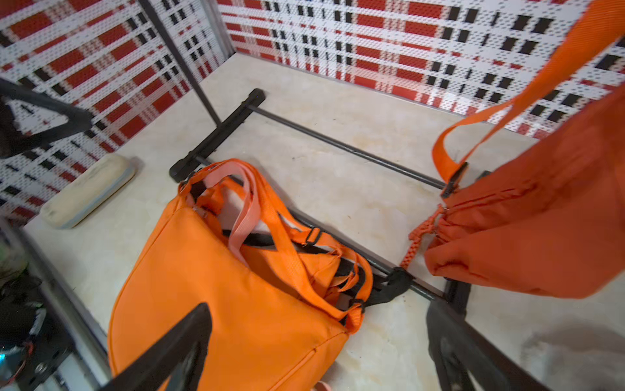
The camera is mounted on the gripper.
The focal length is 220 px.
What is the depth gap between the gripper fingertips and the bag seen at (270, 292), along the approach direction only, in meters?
About 0.14 meters
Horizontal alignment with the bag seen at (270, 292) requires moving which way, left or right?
Left
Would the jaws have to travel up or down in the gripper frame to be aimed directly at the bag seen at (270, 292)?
Down
